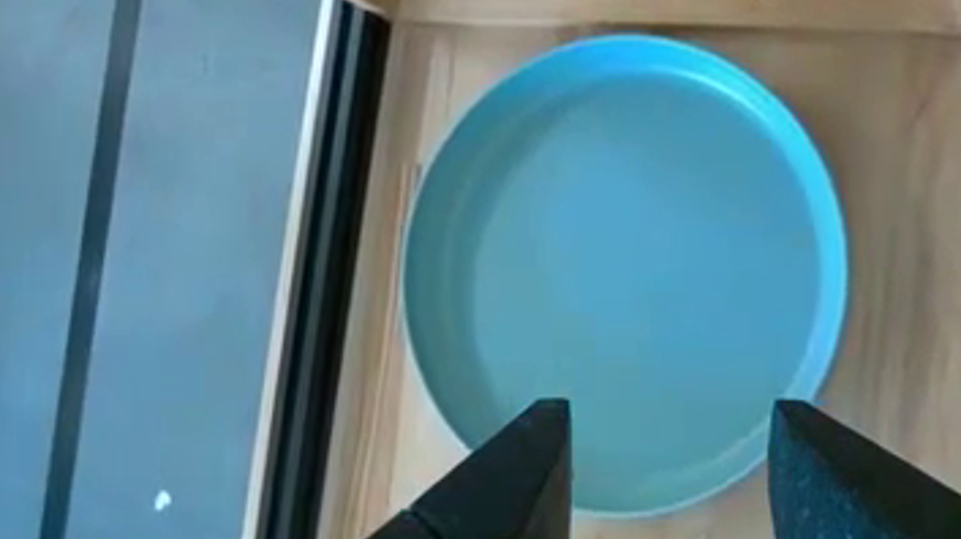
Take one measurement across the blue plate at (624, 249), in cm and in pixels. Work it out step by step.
Real size ≈ 18.5 cm
Edges: (432, 161), (822, 379)
Size in pixels = √((822 - 432)² + (379 - 161)²) = 447 px
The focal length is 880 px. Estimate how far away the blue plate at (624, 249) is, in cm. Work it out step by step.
Depth = focal length × real size / size in pixels = 880 × 18.5 / 447 = 36.4 cm
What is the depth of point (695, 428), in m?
0.343
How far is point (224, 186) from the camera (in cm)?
161.0
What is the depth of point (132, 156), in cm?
171.0
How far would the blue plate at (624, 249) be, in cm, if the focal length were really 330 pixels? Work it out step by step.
Depth = focal length × real size / size in pixels = 330 × 18.5 / 447 = 13.7 cm
